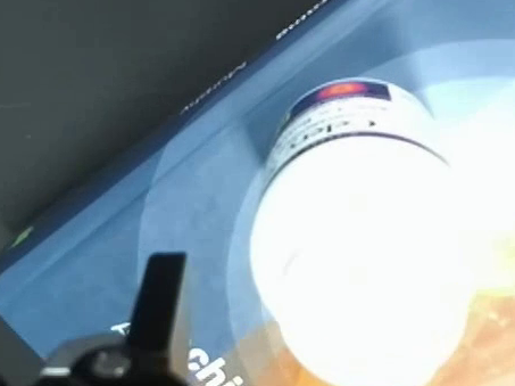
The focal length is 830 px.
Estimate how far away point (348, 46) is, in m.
0.256
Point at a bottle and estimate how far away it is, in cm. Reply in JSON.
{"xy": [359, 253], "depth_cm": 18.5}
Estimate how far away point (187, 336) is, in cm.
14.5
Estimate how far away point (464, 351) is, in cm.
28.9
